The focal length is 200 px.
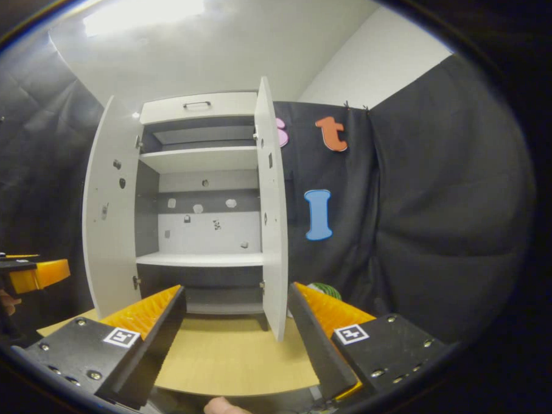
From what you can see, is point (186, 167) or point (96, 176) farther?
point (186, 167)

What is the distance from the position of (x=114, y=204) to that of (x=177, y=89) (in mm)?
2015

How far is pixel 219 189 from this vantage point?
2.995 ft

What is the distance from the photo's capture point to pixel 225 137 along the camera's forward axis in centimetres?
85.6

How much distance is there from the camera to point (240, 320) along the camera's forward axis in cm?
69.1

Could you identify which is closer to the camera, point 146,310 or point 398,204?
point 146,310

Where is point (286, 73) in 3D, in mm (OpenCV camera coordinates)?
(222, -1722, 1745)

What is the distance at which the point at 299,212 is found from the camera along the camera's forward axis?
1066 mm

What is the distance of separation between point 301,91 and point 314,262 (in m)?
2.31

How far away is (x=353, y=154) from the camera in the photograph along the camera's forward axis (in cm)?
111.2

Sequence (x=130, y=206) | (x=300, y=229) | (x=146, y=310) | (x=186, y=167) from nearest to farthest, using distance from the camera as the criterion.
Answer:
1. (x=146, y=310)
2. (x=130, y=206)
3. (x=186, y=167)
4. (x=300, y=229)

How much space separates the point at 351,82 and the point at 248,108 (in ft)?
4.10

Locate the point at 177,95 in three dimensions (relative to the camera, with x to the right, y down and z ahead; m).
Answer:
(-0.386, -0.543, 0.618)

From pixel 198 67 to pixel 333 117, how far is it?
149.8 cm

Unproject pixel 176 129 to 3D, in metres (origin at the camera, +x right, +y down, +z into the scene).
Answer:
(-0.407, -0.384, 0.690)

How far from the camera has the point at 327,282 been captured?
1083 millimetres

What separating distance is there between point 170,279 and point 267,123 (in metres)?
0.92

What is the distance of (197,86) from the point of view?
1.70 meters

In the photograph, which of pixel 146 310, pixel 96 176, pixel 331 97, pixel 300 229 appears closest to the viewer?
pixel 146 310

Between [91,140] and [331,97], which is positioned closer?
[91,140]

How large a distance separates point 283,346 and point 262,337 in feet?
0.33

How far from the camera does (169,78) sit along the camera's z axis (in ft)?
4.64

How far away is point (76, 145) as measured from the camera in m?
0.66
